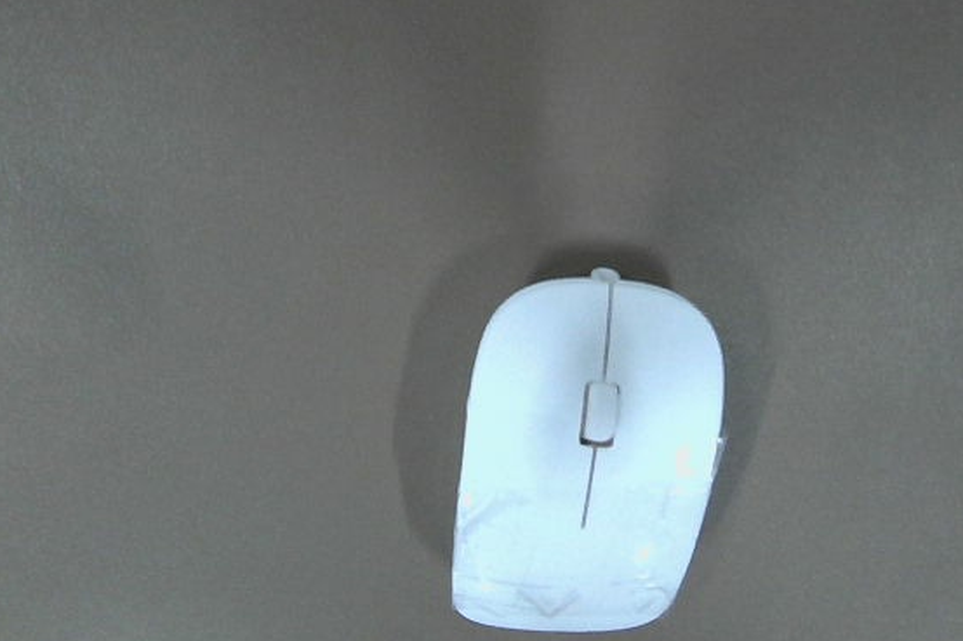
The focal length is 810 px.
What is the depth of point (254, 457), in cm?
20.4
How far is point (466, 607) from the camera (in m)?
0.200
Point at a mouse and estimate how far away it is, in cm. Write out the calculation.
Location: (593, 429)
Edges: (465, 437), (719, 466)
Size in the image = √((719 − 465)² + (466 − 437)²) = 256 px
True size ≈ 5.7 cm
Depth = focal length × true size ÷ size in the image = 810 × 5.7 ÷ 256 = 18.0 cm
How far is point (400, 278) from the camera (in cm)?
18.1
